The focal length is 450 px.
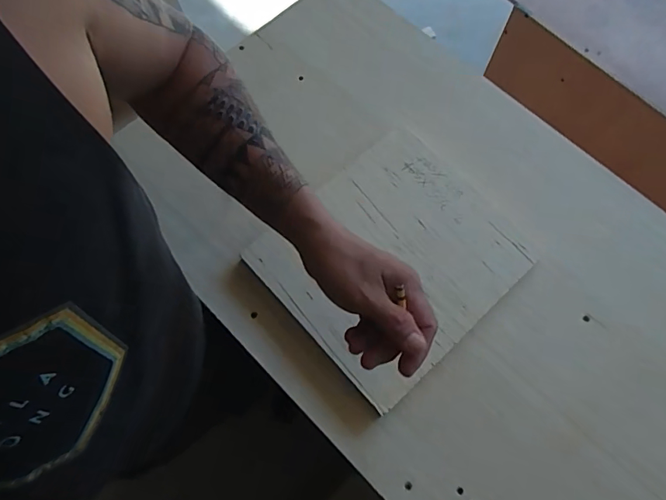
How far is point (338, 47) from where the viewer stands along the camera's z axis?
676 millimetres

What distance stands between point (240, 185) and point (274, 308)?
171 millimetres

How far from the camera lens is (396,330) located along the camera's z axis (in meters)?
0.376

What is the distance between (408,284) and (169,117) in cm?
26.3

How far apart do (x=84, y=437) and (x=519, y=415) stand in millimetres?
432

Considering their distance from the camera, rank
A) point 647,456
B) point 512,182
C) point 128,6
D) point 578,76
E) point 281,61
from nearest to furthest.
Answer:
point 128,6
point 647,456
point 512,182
point 281,61
point 578,76

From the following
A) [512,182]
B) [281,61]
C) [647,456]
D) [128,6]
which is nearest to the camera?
[128,6]

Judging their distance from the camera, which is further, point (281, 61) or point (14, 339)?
point (281, 61)

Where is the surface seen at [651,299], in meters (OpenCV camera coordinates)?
(0.383, 0.059, 0.544)

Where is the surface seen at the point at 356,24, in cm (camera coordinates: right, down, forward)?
(3.5, -34.4, 69.1)

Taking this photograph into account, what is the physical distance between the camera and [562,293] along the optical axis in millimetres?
551

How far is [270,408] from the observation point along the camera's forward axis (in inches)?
29.51

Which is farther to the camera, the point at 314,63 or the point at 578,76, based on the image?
the point at 578,76

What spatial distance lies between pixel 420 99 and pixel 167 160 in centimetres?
34.9

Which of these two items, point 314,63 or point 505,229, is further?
point 314,63

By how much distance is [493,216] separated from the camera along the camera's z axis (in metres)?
0.567

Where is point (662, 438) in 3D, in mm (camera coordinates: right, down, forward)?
(358, 205, 493)

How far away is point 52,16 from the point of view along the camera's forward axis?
0.210m

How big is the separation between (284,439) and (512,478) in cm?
36.5

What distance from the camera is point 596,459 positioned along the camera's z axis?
1.599 ft

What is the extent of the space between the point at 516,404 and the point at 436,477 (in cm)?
12.2

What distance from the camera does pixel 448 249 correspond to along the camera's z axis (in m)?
0.550

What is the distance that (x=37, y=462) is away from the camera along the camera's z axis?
31.9cm
